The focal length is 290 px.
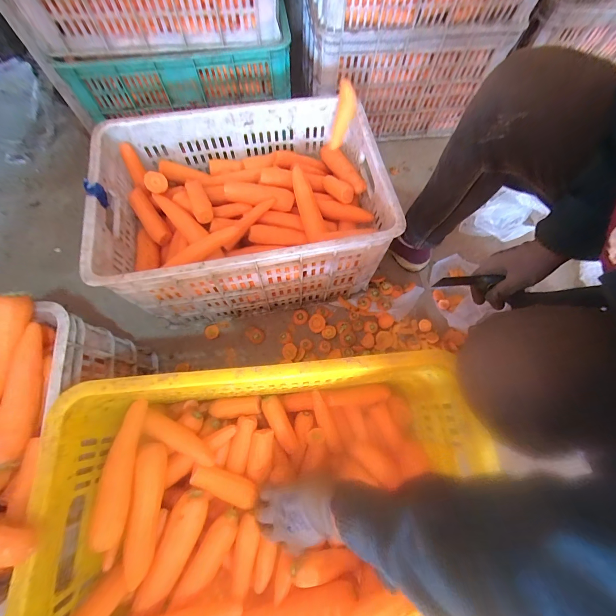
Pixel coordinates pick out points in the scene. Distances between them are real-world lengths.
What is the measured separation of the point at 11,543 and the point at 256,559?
0.30m

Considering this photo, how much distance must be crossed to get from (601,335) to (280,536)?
1.411 ft

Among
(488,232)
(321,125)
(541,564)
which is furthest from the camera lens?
(488,232)

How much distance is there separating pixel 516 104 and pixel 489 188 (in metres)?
0.15

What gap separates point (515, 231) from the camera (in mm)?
802

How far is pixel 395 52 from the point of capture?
27.84 inches

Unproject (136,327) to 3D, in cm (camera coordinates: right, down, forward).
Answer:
(-42.1, 4.8, 70.3)

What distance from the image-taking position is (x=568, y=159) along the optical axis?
0.36 meters

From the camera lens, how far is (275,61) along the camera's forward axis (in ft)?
2.20

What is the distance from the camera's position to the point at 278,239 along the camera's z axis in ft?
1.87

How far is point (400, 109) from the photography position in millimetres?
849

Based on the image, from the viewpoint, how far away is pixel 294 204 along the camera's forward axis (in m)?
0.59

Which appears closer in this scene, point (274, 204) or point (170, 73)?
point (274, 204)

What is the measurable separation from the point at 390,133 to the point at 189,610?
1181 mm

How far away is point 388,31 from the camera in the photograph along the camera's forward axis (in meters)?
0.66

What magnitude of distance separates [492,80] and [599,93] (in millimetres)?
114

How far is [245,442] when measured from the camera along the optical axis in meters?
0.48

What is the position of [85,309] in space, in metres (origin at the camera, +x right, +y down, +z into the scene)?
(-0.556, 0.003, 0.715)

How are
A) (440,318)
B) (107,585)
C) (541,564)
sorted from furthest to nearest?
(440,318)
(107,585)
(541,564)

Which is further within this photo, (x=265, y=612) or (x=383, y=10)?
(x=383, y=10)

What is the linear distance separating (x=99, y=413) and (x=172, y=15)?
83.7cm

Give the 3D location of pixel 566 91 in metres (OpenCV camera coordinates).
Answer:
(0.306, -0.256, 0.338)

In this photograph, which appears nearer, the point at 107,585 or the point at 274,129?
the point at 107,585
